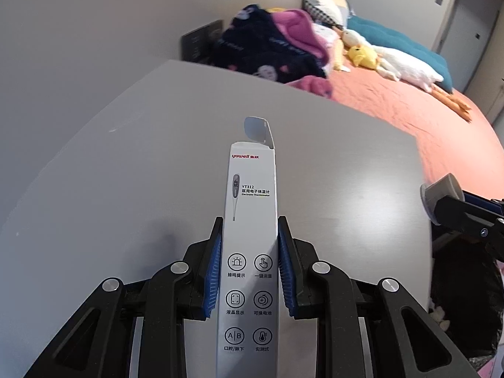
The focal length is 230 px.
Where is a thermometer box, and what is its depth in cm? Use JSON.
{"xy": [249, 271], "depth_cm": 9.3}
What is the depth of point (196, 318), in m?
0.068
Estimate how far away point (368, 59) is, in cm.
111.2
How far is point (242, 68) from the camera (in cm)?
47.1
